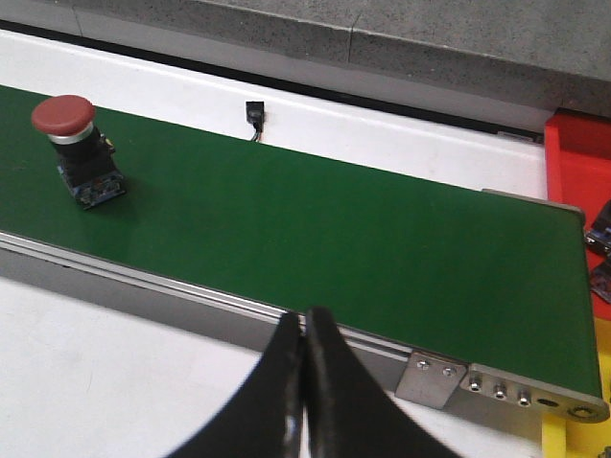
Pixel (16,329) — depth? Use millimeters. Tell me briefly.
From the lens, pixel (16,329) is about 362 millimeters away.
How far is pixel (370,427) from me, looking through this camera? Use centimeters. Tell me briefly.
Relative to the camera, pixel (370,427) sits at a depth of 6.8 centimeters.
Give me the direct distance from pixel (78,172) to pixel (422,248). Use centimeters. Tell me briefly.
Between pixel (78,172) and pixel (422,248), the distance is 24.4 centimeters.
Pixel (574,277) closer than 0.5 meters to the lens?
yep
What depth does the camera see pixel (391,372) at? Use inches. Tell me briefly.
The camera is separated from pixel (391,372) by 12.5 inches.
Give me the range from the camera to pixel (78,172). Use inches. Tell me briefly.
Measured from the camera, pixel (78,172) is 12.7 inches away.
